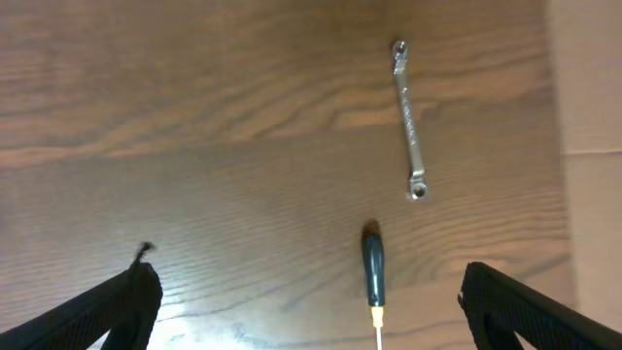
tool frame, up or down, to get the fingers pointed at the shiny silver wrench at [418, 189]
down
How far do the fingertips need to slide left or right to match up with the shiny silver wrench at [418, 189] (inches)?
4.6 inches to the right
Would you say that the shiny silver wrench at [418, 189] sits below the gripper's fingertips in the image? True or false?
false
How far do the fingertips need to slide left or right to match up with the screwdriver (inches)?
2.5 inches to the right
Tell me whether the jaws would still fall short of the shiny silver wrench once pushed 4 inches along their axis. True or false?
true
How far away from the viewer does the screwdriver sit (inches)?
12.6 inches
